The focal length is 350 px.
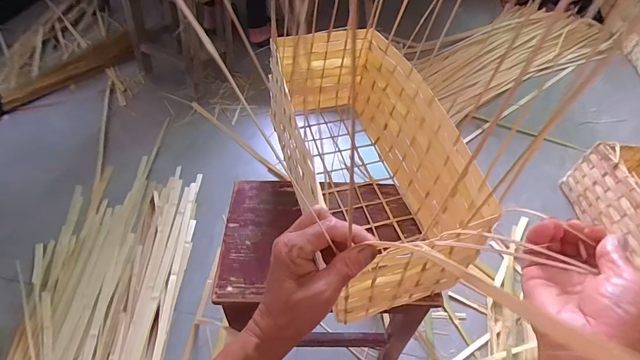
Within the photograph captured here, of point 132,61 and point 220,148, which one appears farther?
point 132,61

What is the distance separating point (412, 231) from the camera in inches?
21.76

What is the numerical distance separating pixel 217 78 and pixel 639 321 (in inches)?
54.59

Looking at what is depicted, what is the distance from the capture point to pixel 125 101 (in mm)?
1291

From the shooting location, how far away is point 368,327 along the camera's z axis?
81.5 centimetres

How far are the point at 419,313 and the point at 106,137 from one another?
114.5cm

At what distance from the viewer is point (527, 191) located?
1.134 metres

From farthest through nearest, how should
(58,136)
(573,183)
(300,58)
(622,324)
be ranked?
1. (58,136)
2. (573,183)
3. (300,58)
4. (622,324)

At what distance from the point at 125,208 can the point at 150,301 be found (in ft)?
1.066

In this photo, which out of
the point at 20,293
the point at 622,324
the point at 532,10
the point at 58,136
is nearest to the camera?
the point at 622,324

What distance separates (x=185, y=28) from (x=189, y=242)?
2.294 feet

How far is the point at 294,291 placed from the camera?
0.972 ft

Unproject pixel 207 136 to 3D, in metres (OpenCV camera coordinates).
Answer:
(-0.383, -0.148, 1.203)

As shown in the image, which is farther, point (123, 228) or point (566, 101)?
point (566, 101)

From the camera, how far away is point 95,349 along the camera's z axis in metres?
0.784

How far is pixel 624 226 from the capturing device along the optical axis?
911mm

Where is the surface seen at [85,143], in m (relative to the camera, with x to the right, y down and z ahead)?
(-0.861, -0.134, 1.298)

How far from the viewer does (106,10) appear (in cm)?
165.8

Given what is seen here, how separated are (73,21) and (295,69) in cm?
147.6

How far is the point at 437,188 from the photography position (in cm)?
51.9

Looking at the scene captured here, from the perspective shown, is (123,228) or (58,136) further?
(58,136)

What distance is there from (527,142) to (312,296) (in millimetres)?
1290

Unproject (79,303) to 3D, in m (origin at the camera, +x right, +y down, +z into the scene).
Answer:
(-0.588, 0.301, 0.862)
